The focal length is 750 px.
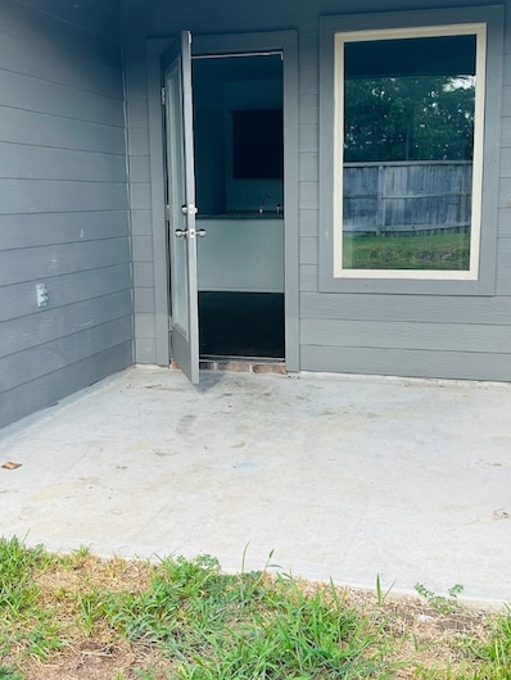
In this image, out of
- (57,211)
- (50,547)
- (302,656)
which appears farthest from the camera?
(57,211)

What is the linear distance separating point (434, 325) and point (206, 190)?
4.52 meters

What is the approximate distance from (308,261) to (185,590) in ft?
9.08

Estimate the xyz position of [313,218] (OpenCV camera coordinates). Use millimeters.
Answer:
(360, -750, 4556)

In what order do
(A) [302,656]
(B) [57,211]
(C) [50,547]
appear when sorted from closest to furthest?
(A) [302,656] → (C) [50,547] → (B) [57,211]

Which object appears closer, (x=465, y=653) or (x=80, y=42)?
(x=465, y=653)

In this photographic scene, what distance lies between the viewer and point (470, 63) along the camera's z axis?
4226mm

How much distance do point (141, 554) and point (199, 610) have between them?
41 cm

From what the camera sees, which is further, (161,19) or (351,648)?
(161,19)

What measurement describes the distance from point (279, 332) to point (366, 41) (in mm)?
2400

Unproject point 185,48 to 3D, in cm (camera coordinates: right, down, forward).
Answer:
(-39, -164, 411)

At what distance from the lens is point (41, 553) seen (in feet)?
8.09

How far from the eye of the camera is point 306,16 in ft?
14.3

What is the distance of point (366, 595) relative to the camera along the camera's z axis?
2198 mm

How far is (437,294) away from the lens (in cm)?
444

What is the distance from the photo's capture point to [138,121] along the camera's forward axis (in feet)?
15.6

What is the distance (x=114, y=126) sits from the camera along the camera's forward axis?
4.64m

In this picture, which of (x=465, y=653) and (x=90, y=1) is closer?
(x=465, y=653)

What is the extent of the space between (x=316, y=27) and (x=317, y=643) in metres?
3.60

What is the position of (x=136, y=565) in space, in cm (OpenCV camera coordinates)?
(-37, 71, 238)

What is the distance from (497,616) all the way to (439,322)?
2.58 m

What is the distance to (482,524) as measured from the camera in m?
2.64

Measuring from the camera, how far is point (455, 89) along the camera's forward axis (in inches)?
168
